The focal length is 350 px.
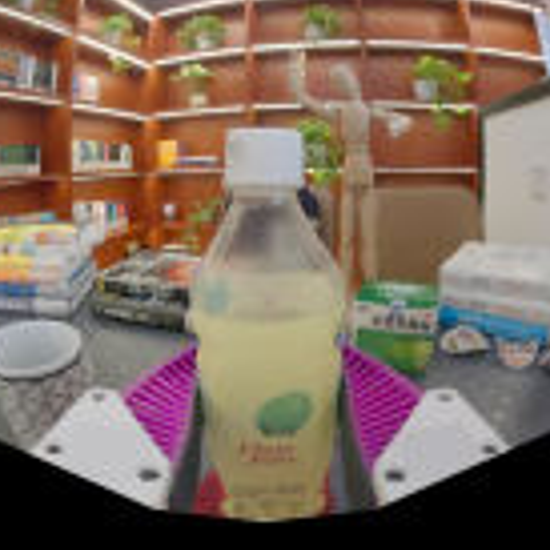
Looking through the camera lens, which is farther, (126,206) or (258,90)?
(126,206)

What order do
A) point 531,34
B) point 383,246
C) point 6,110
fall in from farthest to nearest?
point 531,34, point 6,110, point 383,246

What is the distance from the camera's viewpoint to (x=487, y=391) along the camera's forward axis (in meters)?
0.278

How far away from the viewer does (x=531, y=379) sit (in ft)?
0.892

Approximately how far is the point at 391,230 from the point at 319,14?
6.143 feet

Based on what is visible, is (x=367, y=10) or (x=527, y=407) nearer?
(x=527, y=407)

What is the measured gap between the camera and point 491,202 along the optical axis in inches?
42.90

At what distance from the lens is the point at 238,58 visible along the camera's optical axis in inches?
88.35

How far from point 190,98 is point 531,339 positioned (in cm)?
262.3

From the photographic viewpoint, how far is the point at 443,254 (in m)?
0.966

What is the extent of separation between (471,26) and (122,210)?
3.081 metres

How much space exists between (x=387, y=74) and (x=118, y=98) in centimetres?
207.3

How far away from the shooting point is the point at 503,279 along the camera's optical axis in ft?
1.154

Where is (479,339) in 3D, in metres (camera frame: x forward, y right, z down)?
(0.367, 0.244, 0.090)

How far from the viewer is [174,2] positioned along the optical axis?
6.787 feet

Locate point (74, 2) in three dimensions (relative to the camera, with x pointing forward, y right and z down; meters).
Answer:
(1.366, -1.251, -1.580)

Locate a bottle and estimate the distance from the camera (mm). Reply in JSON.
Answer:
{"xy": [266, 319], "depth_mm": 101}

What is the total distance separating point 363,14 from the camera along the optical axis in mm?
1834
